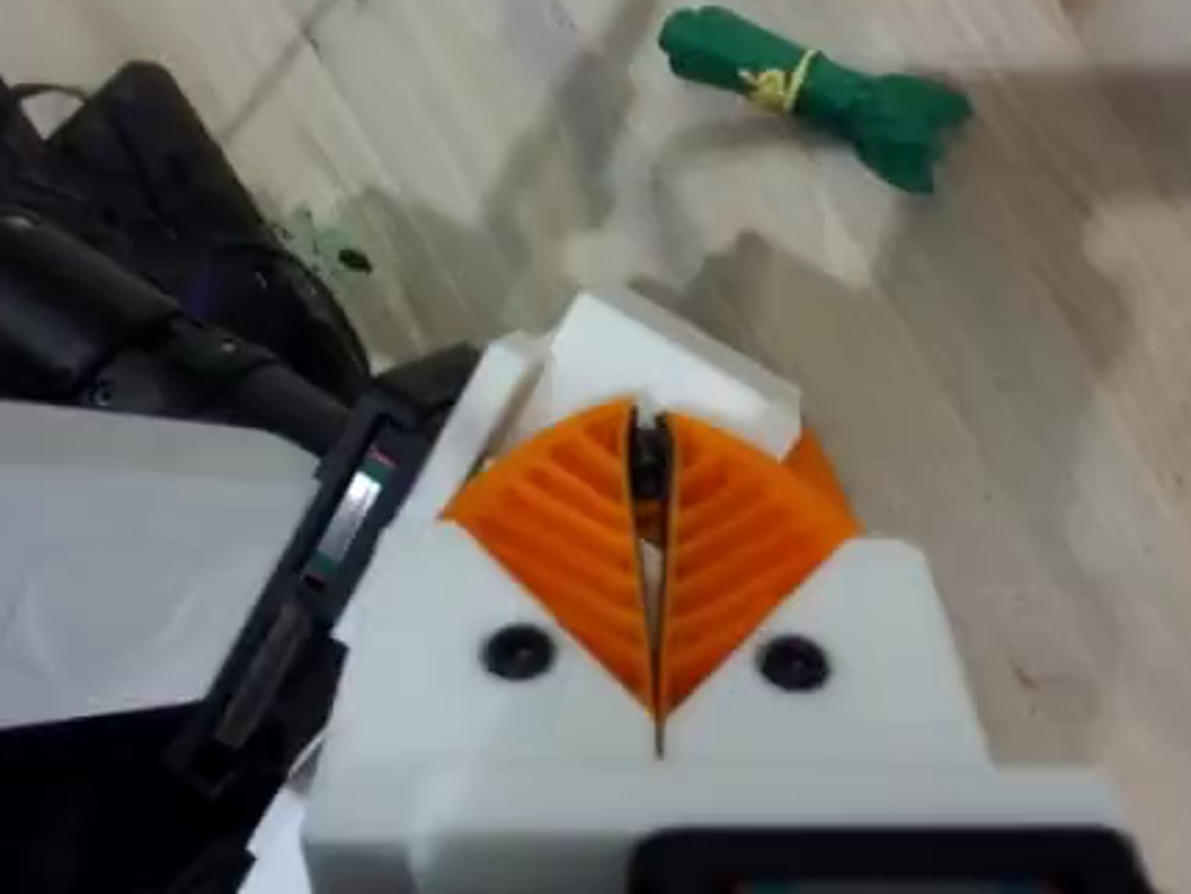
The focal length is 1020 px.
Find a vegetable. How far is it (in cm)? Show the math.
Position in the image: (814, 90)
Endpoints: (679, 10), (946, 147)
Size in pixels = √((946 − 679)² + (147 − 10)²) = 300 px
Real size ≈ 9.7 cm
Depth = focal length × real size ÷ size in pixels = 1020 × 9.7 ÷ 300 = 33.0 cm
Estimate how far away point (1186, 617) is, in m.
0.353
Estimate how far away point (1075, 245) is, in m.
0.335
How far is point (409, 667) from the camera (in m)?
0.119
